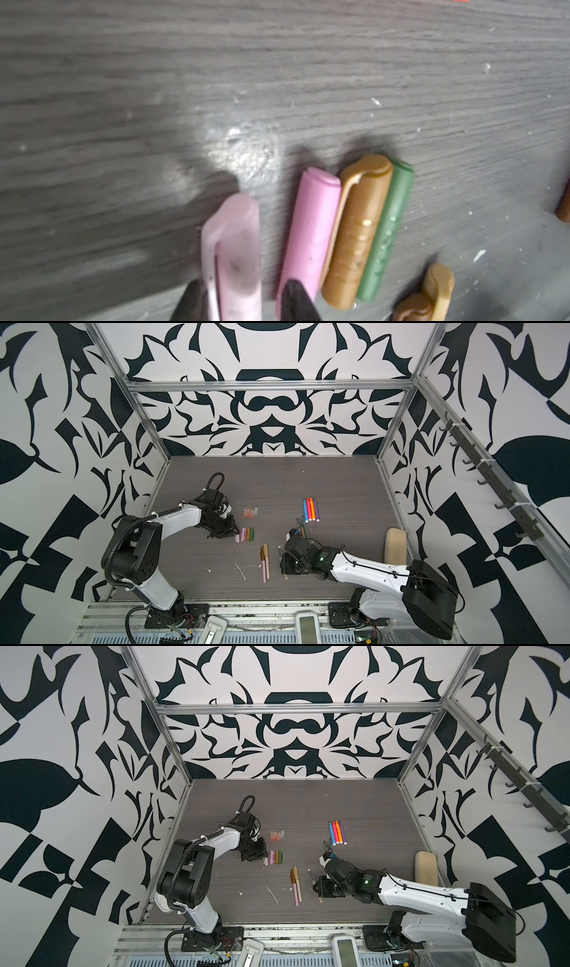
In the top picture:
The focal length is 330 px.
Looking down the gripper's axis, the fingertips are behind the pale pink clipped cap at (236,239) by 6 mm.
